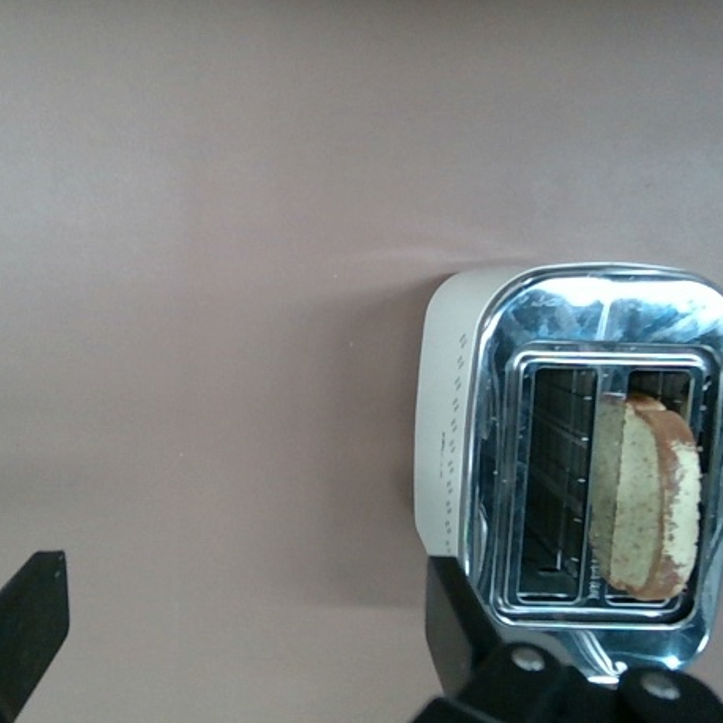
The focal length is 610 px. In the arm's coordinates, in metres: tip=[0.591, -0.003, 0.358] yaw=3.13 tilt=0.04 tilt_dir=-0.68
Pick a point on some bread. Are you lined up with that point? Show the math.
Bread: pixel (644, 482)
Spot straight below the gripper: (288, 377)
Error right in the picture ~ 0.192 m
Error up in the picture ~ -0.028 m
Picture right, in the arm's axes = (cos(yaw), sin(yaw)) = (cos(3.13), sin(3.13)) = (-1.000, 0.012)
Picture up, in the arm's axes = (-sin(yaw), cos(yaw)) = (-0.012, -1.000)
Move = error right * picture right + error up * picture up = 0.192 * (-1.000, 0.012) + (-0.028) * (-0.012, -1.000) = (-0.192, 0.030) m
New position = tip + move = (0.591, -0.003) + (-0.192, 0.030) = (0.399, 0.027) m
Distance to move = sqrt((-0.192)**2 + 0.030**2) = 0.194 m
Lined up (within 0.02 m)? 0.194 >= 0.02, so no
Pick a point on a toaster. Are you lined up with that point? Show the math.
Toaster: pixel (526, 348)
Spot straight below the gripper: (288, 377)
Error right in the picture ~ 0.137 m
Error up in the picture ~ 0.042 m
Picture right, in the arm's axes = (cos(yaw), sin(yaw)) = (cos(3.13), sin(3.13)) = (-1.000, 0.012)
Picture up, in the arm's axes = (-sin(yaw), cos(yaw)) = (-0.012, -1.000)
Move = error right * picture right + error up * picture up = 0.137 * (-1.000, 0.012) + 0.042 * (-0.012, -1.000) = (-0.138, -0.040) m
New position = tip + move = (0.591, -0.003) + (-0.138, -0.040) = (0.453, -0.043) m
Distance to move = sqrt((-0.138)**2 + (-0.040)**2) = 0.144 m
Lined up (within 0.02 m)? 0.144 >= 0.02, so no
